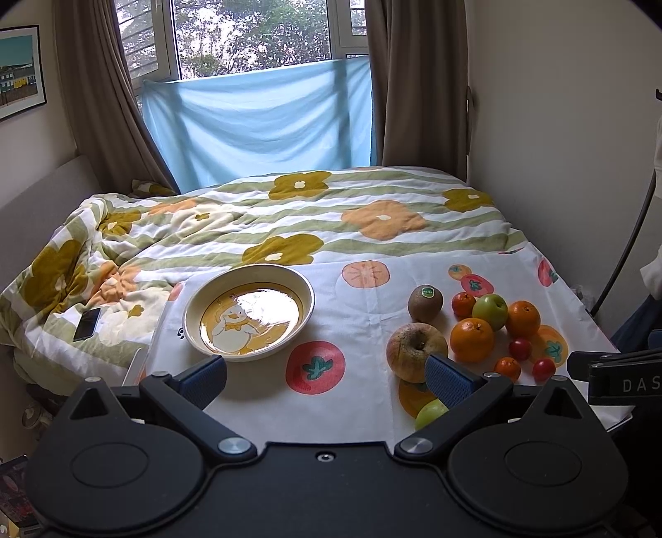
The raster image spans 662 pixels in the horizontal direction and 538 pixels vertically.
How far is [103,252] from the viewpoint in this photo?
3.071ft

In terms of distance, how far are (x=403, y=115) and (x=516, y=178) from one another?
2.127 feet

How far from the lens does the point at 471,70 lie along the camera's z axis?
1.129 m

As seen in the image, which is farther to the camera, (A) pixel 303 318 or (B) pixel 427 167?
(B) pixel 427 167

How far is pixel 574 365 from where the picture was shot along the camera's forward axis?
5.91 inches

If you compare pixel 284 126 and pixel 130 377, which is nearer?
pixel 130 377

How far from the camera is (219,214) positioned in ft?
3.762

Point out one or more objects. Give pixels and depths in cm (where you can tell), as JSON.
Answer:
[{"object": "flower-printed green-striped quilt", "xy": [289, 223], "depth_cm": 104.8}, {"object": "window", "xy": [252, 32]}]

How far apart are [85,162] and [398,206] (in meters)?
1.656

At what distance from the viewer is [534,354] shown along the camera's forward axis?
0.354 m

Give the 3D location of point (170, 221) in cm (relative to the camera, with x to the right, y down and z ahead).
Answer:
(-62.9, -26.8, 112.0)

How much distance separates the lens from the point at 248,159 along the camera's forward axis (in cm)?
159.4

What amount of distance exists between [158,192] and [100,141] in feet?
1.655

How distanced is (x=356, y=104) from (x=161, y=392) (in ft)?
5.691

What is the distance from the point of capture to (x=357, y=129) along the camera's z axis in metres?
1.553

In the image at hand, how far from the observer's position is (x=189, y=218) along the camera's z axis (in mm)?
1133

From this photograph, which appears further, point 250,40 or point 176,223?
point 250,40

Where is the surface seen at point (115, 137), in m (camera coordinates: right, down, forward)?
(-1.191, -0.854, 1.296)
